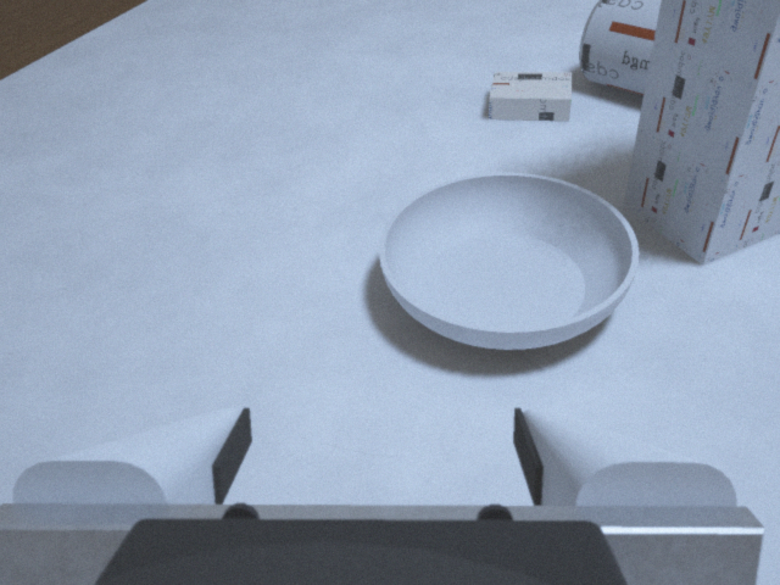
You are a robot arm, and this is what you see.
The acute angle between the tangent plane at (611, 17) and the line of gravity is 46 degrees.
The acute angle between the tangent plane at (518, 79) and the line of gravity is 90 degrees.
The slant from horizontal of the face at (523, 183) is 82 degrees.
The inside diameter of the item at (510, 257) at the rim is 5 inches.
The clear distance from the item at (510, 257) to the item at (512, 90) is 5 inches.
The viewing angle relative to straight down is 48 degrees.
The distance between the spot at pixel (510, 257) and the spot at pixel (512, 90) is 8 inches.
